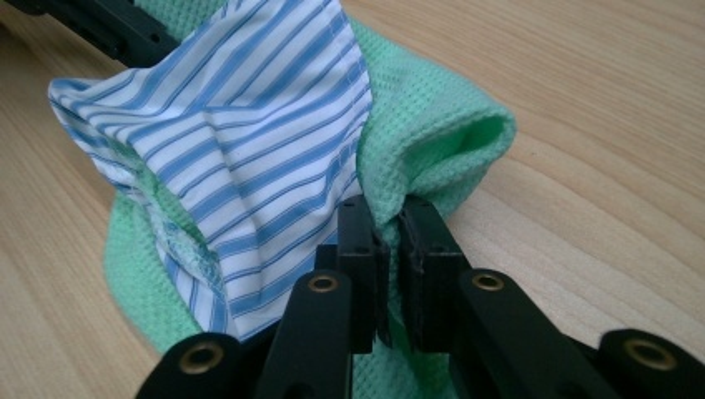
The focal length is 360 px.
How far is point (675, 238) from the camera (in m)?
0.118
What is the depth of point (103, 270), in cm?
11.8
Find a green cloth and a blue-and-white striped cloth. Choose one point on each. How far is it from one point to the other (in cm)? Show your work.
Green cloth: pixel (439, 128), depth ≈ 8.8 cm
Blue-and-white striped cloth: pixel (238, 118), depth ≈ 11.6 cm
Offset in the image plane ≈ 5.8 cm
Depth offset = 11.6 - 8.8 = 2.8 cm
Total distance = √(offset in the image plane² + depth offset²) = √(5.8² + 2.8²) = 6.4 cm
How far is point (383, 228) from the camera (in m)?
0.089
